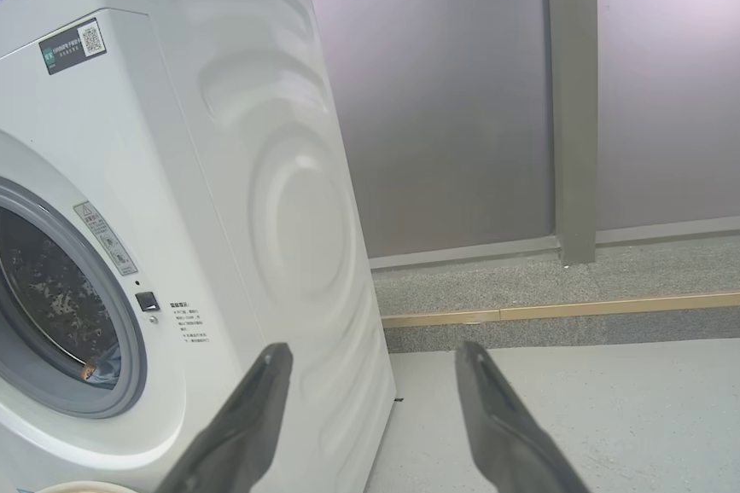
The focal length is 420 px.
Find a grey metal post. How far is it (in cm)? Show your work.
Position in the image: (573, 115)
Opposite edges: (552, 127), (597, 126)
Apparent span = sqrt((597 - 552)**2 + (127 - 126)**2) = 45 px
Physical span ~ 10.9 cm
Distance from the camera = focal length * physical span / apparent span = 420 * 10.9 / 45 = 101.7 cm
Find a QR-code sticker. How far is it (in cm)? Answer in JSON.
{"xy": [75, 45], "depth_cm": 32.7}
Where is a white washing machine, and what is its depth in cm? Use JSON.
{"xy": [291, 200], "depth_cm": 55.3}
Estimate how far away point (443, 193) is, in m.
1.236
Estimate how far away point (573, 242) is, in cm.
116.1
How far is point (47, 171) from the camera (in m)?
0.404
